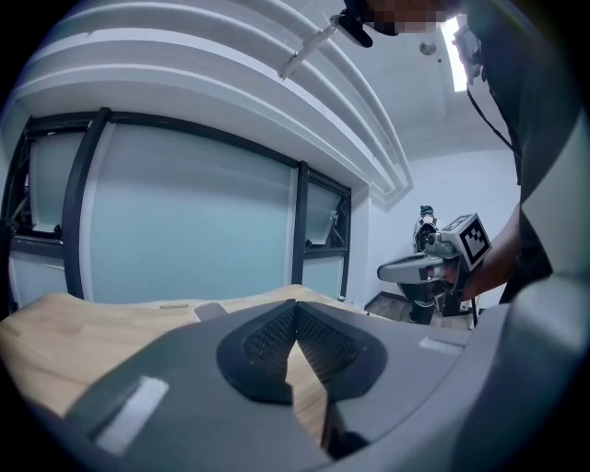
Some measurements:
> How far from the camera would you say the spot at pixel column 349, row 208 is? I need it in feet. Just the number.
7
> What's the depth of the spot at pixel column 372, row 300 in this frame? I need it in feet. Just the number.
7
> Between the spot at pixel column 355, row 137 and the spot at pixel column 179, row 194, which is at greater depth?
spot at pixel column 355, row 137
> I'm wondering how far the spot at pixel column 336, row 137 is from the spot at pixel column 218, row 259. I need it in feet. Just the number.
5
> Let me check the distance from the spot at pixel column 179, row 194 to the spot at pixel column 349, row 208. I need it in feet. Just the number.
7
> Judge whether the spot at pixel column 319, row 149 lies more than 7 feet away from the camera.
nope
